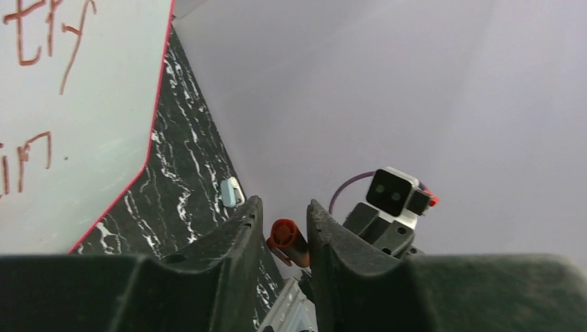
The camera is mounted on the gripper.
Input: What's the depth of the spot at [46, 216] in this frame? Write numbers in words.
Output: Twenty-three centimetres
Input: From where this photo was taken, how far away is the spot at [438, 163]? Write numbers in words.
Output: Sixty-four centimetres
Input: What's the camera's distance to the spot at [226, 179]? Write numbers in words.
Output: Sixty-nine centimetres
